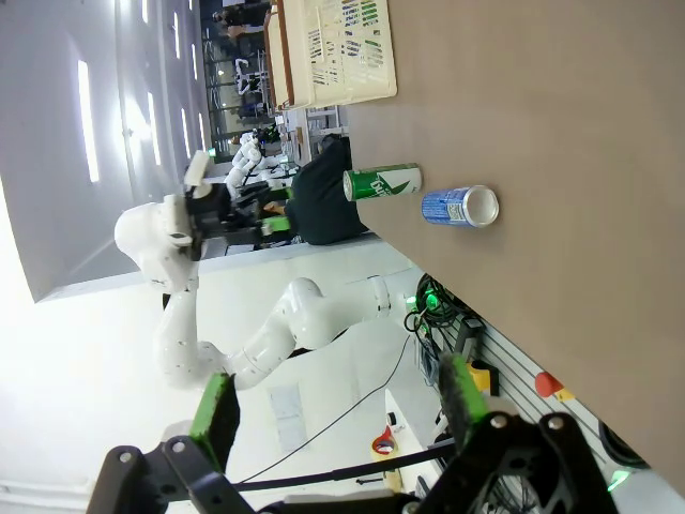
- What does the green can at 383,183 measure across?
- Something like 5.0 cm.
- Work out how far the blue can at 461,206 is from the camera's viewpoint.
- Looks like 45.2 cm.
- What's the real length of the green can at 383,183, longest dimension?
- About 14.0 cm, I think.
